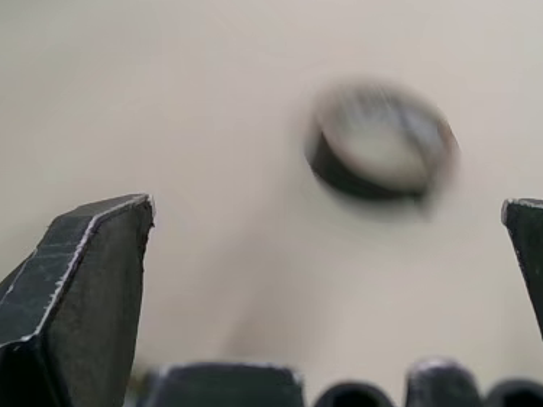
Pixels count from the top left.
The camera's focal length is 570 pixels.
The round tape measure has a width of 5.1cm.
